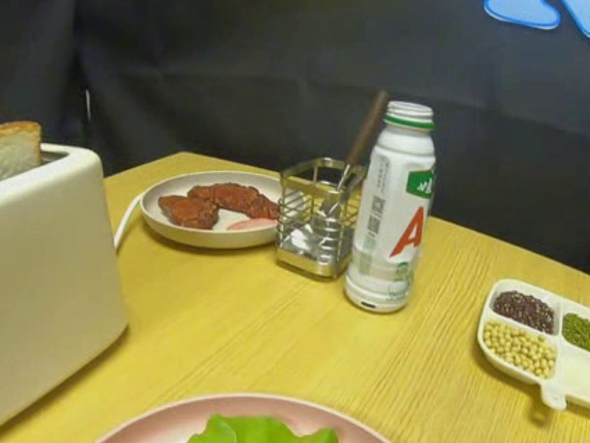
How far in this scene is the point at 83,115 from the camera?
1064 mm

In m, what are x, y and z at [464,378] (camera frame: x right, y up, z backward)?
(0.144, -0.136, -0.335)

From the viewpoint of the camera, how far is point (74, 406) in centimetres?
27.0

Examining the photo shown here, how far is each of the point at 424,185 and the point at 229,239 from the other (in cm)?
22.2

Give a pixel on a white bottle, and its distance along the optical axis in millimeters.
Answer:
(393,213), 377 millimeters

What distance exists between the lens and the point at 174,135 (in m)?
0.958

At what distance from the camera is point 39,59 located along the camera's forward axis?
899mm

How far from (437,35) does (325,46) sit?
0.650ft

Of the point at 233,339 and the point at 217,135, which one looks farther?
the point at 217,135

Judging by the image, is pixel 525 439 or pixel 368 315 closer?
pixel 525 439

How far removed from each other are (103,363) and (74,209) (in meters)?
0.150

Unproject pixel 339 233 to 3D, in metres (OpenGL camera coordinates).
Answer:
(0.044, -0.013, -0.451)

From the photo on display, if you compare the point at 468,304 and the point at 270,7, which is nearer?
the point at 468,304

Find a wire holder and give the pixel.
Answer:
[315, 213]

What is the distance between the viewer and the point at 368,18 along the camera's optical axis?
69.9 cm

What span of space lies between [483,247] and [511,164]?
0.637 feet

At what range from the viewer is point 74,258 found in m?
0.268

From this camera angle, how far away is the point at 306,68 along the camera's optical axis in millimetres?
780

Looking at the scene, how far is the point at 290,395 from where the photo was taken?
30.4cm
